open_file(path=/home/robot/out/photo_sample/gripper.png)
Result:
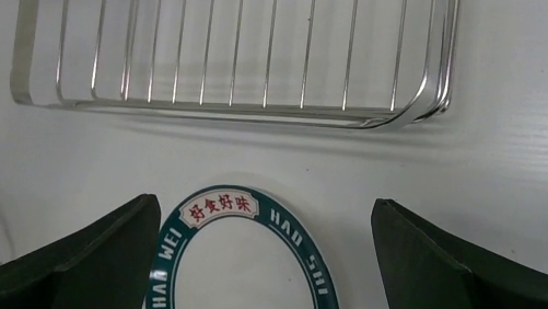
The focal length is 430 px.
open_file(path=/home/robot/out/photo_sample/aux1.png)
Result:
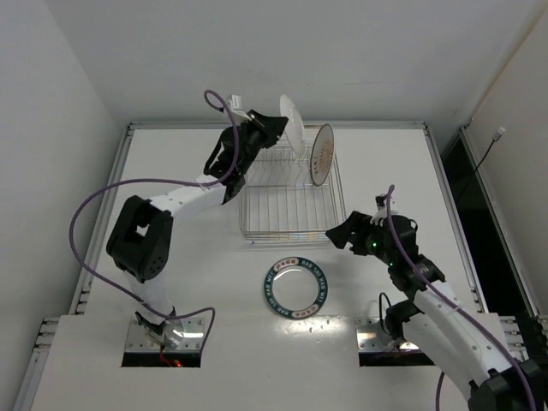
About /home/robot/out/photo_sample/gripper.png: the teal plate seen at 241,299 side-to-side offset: 0.7 inches left
